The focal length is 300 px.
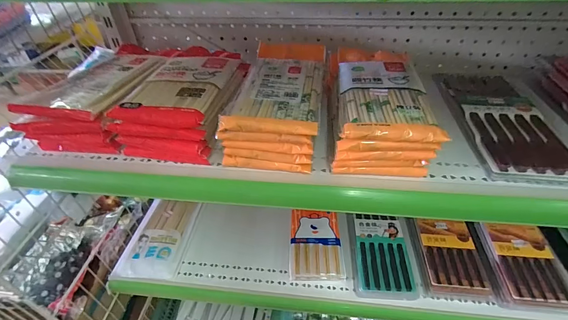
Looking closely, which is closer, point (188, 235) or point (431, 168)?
point (431, 168)

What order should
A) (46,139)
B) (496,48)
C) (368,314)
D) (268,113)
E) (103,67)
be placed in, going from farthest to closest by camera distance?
1. (368,314)
2. (496,48)
3. (103,67)
4. (46,139)
5. (268,113)

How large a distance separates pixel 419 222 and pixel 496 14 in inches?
17.04

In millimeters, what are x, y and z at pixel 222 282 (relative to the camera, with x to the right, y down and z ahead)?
(-129, 255, 626)

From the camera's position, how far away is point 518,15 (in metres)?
0.536

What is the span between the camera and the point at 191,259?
2.124ft

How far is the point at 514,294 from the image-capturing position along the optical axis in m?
0.541

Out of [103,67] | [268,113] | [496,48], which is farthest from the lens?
[496,48]

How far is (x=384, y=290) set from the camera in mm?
572

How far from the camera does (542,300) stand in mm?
532

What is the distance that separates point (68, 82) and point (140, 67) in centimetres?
10.3

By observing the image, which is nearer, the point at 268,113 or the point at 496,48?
the point at 268,113

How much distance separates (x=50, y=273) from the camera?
712 millimetres

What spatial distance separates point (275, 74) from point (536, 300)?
600 millimetres

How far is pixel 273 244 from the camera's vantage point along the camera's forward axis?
66.7cm

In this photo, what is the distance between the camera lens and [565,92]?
1.566 ft

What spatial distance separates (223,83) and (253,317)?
2.500 feet

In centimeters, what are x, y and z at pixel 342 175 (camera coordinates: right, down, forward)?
(7.6, 2.0, 38.5)

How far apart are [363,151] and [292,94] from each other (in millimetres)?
121

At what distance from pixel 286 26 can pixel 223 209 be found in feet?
1.435

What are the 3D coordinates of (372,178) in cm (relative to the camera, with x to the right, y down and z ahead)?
(11.4, 2.3, 38.4)

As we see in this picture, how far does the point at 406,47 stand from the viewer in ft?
1.949
